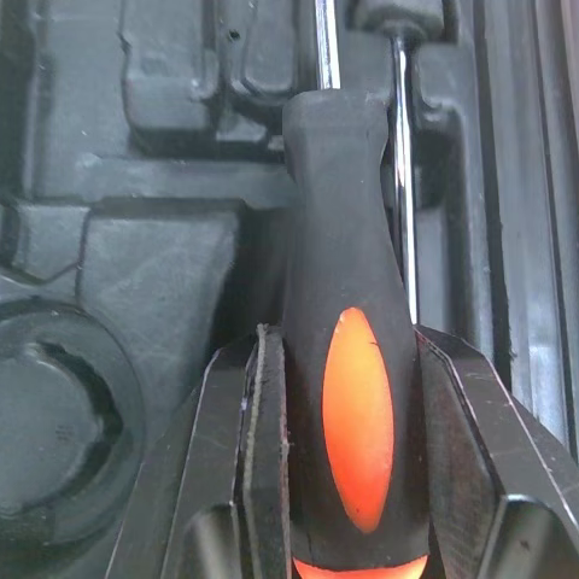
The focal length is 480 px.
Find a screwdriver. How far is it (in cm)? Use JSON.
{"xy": [358, 483], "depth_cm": 7.3}
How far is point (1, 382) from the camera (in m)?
0.103
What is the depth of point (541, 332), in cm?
9.9
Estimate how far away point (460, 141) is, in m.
0.114
